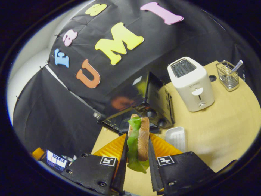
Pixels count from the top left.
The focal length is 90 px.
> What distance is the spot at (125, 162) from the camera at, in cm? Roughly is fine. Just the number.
7
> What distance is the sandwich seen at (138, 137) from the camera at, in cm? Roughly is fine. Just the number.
11
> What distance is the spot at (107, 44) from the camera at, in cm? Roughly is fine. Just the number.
57
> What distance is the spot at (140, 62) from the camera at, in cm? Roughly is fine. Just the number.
61
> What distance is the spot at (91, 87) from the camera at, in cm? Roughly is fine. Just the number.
93
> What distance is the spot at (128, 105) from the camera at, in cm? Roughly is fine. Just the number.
29
